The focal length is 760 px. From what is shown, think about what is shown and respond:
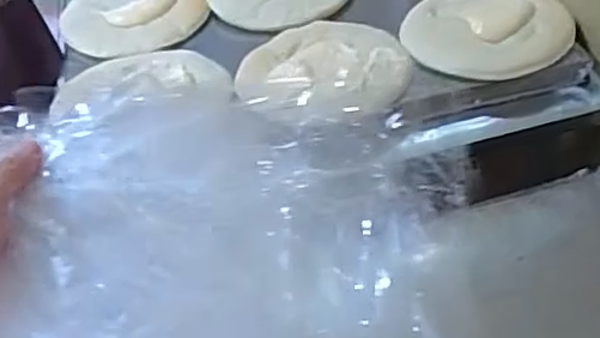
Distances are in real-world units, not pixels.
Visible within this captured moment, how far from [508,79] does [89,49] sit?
0.546 meters

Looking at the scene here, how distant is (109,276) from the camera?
0.456 metres

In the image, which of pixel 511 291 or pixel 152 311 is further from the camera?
pixel 511 291

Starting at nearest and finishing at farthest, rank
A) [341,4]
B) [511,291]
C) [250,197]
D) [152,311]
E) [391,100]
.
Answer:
[152,311] → [250,197] → [511,291] → [391,100] → [341,4]

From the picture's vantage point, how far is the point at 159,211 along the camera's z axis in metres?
0.478

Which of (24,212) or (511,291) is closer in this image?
(24,212)

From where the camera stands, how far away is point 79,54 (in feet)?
3.207

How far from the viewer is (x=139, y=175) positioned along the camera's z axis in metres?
0.488

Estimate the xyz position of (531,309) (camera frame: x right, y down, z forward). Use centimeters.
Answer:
(21.3, 12.9, 71.0)

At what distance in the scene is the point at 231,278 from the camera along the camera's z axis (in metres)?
0.471

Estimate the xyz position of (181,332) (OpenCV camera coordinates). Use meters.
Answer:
(-0.067, 0.093, 0.445)

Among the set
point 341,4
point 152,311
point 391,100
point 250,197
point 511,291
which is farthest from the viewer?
point 341,4

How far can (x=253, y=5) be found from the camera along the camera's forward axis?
1029mm

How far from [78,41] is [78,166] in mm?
587

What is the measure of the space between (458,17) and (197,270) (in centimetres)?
58.4

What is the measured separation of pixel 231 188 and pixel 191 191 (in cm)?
2.6

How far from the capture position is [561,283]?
0.734 metres

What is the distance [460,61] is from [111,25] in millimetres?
469

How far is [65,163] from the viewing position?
48.9 centimetres

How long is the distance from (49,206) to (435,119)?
0.497 metres

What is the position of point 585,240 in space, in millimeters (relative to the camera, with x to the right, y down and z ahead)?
(288, 72, 770)

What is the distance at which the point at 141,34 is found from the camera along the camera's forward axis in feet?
3.345

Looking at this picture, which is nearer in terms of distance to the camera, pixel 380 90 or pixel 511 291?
pixel 511 291
